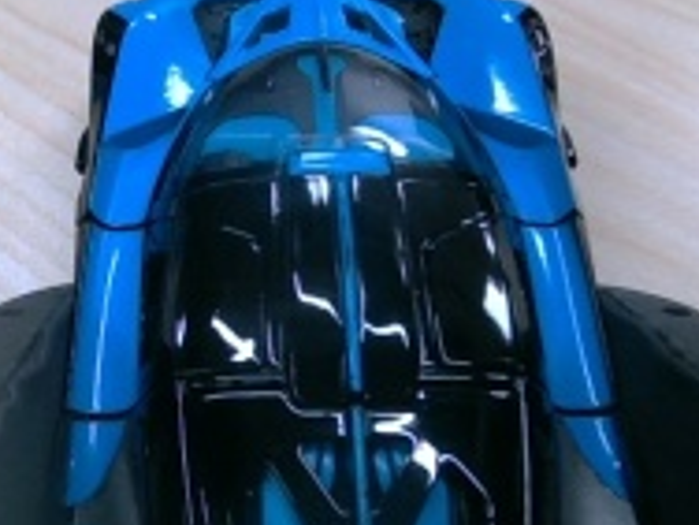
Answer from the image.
Length of the straight line joining the surface at (195, 340) and the car located at (329, 68)? -> ~1.4 inches
Find the distance between the car located at (329, 68) and the camera. -> ~3.5 inches
Work out how far the surface at (336, 407) is from the camera's viewpoint. -> ~2.8 inches
Please determine whether the surface at (195, 340) is closer to the camera than the surface at (440, 57). (yes/no) -> yes
What distance separates the surface at (109, 307) from the camera? -> ~3.1 inches
Give me the depth of the surface at (165, 504). -> ~2.8 inches
What's the depth to the surface at (637, 515)? -> ~3.1 inches
7.2 inches — is the surface at (184, 348) closer than that to the camera? (yes/no) -> yes
